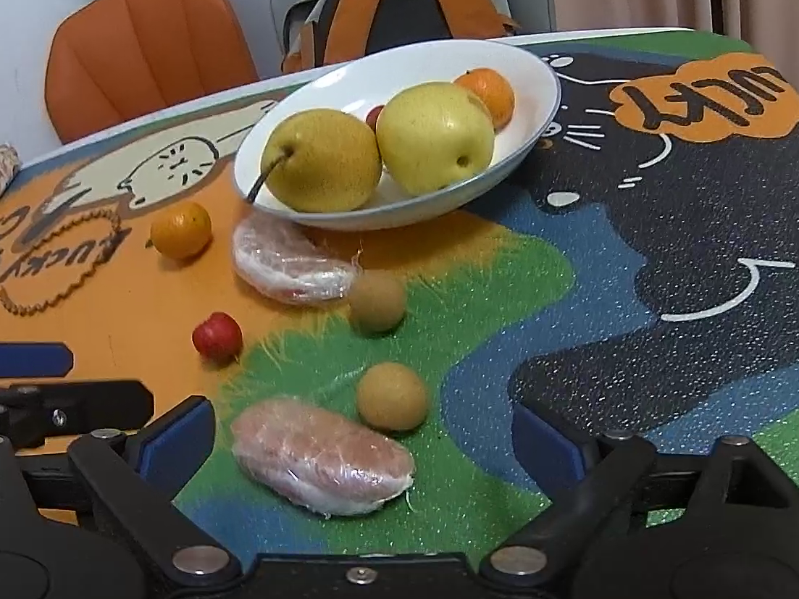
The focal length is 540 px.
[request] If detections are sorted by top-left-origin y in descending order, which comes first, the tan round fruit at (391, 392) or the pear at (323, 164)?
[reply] The tan round fruit
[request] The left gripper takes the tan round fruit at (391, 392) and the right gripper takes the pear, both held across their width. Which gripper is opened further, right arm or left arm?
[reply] Right arm
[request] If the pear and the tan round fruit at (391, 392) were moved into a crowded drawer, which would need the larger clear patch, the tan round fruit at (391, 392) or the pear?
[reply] The pear
